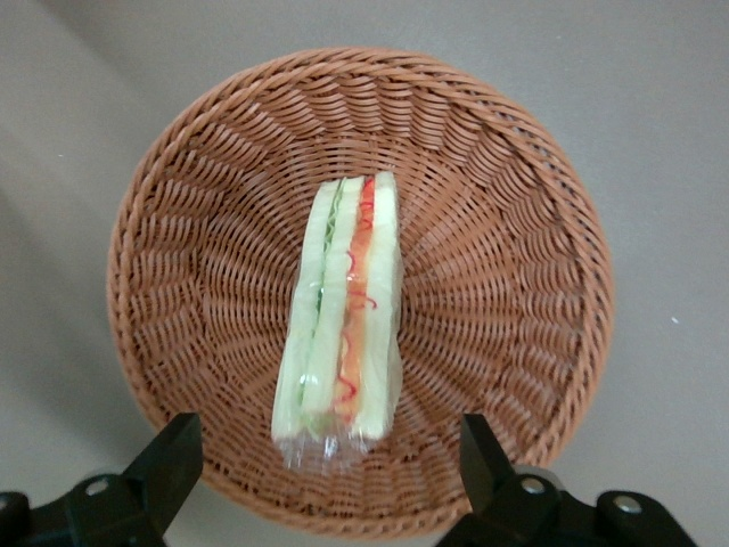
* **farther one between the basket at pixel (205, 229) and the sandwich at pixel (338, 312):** the basket
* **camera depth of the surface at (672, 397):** 29.8 cm
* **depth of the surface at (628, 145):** 26.9 cm
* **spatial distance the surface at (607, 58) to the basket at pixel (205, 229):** 27.2 cm
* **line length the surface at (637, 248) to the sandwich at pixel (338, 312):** 20.2 cm
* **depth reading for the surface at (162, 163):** 24.6 cm
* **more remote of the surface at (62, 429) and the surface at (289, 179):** the surface at (62, 429)
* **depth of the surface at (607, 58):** 26.1 cm
